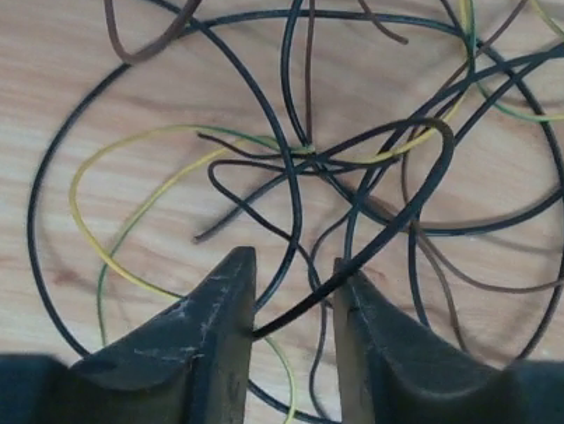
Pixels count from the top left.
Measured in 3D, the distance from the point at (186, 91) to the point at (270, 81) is 0.030 metres.
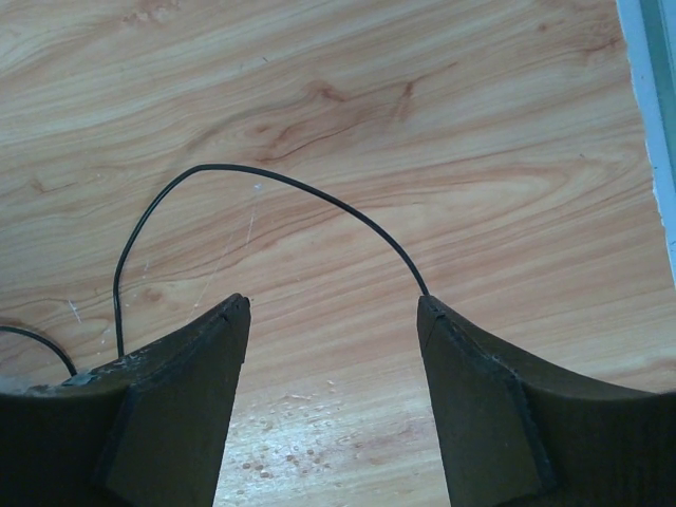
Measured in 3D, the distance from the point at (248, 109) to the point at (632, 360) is 0.236 metres.
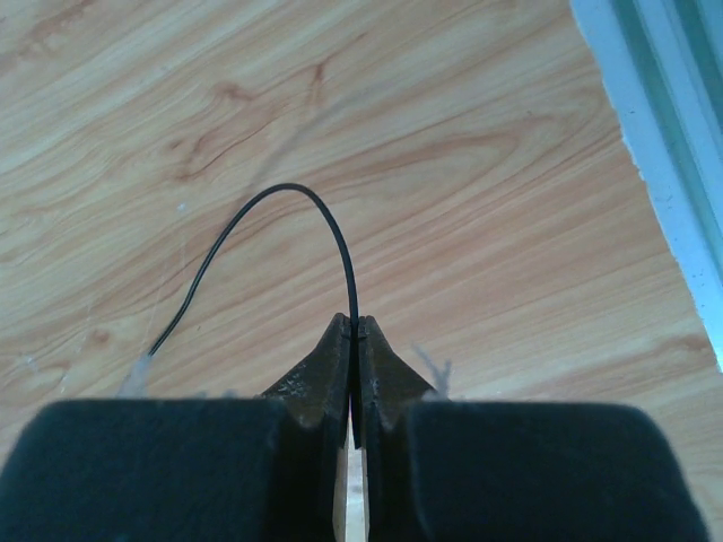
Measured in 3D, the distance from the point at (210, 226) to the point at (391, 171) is 0.089 metres.
